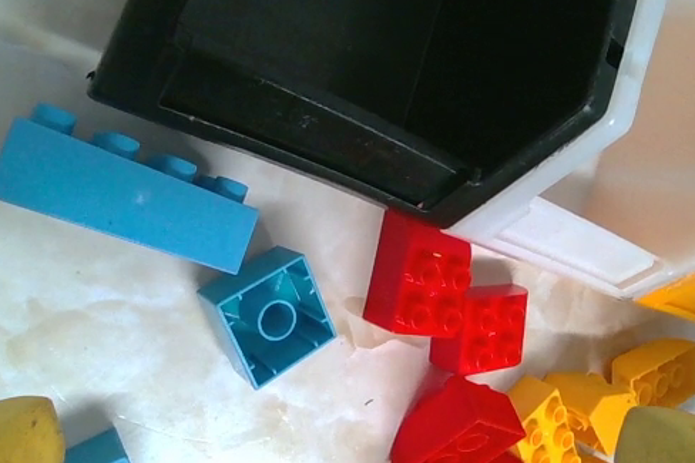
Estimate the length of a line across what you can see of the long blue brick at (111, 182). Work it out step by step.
Real size ≈ 6.3 cm
Endpoints: (4, 145), (253, 231)
Apparent size = √((253 − 4)² + (231 − 145)²) = 263 px
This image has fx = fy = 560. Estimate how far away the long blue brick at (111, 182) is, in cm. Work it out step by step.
Distance = focal length × real size ÷ apparent size = 560 × 6.3 ÷ 263 = 13.4 cm
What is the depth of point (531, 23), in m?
0.173
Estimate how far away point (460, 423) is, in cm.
21.1
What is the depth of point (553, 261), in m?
0.222
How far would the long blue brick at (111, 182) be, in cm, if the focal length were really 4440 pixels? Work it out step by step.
Distance = focal length × real size ÷ apparent size = 4440 × 6.3 ÷ 263 = 106.4 cm
